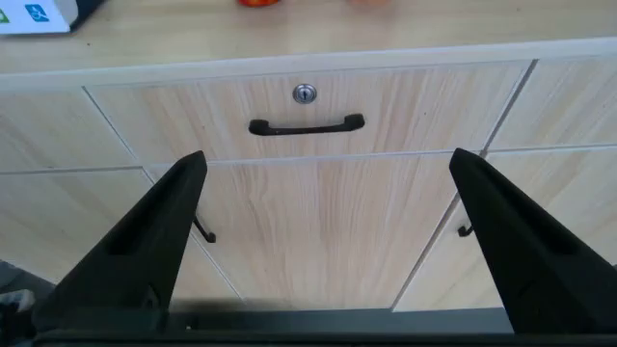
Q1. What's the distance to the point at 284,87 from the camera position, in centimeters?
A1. 33.9 cm

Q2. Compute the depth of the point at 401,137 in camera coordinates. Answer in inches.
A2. 16.8 in

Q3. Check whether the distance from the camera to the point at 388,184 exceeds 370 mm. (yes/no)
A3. yes

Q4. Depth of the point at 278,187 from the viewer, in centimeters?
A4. 52.0 cm

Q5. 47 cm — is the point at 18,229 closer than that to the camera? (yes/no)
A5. no

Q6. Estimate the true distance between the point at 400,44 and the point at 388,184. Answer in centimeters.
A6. 26.8 cm

